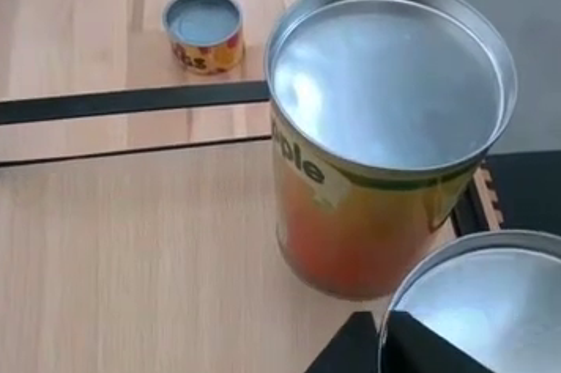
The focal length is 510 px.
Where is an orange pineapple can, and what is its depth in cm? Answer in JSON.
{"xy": [202, 18], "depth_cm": 43.0}
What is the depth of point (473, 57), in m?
0.14
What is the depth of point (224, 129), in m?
0.41
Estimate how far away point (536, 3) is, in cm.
172.4
